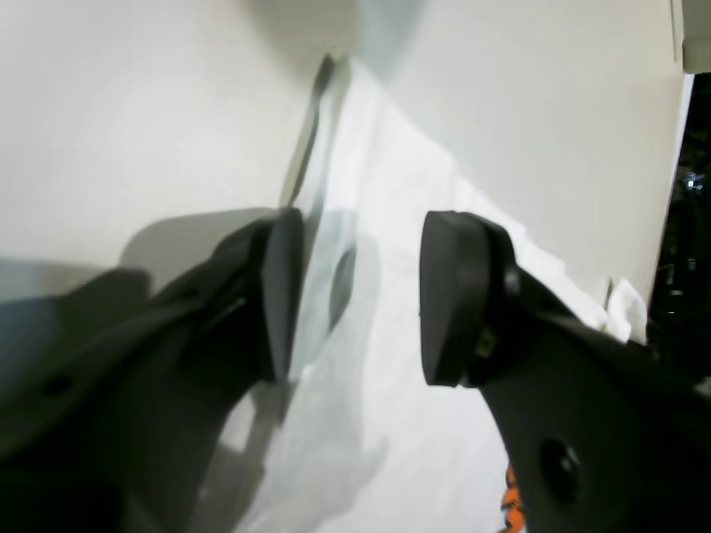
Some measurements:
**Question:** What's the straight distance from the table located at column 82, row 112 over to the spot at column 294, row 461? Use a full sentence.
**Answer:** distance from the table located at column 82, row 112 to the spot at column 294, row 461 is roughly 0.112 m

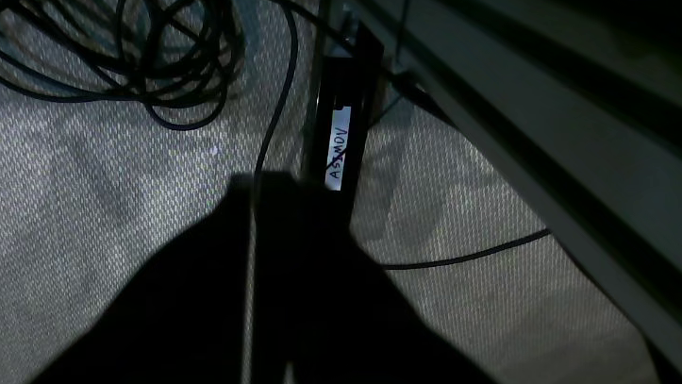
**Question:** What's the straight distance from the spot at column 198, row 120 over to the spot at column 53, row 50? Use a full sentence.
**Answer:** distance from the spot at column 198, row 120 to the spot at column 53, row 50 is roughly 0.196 m

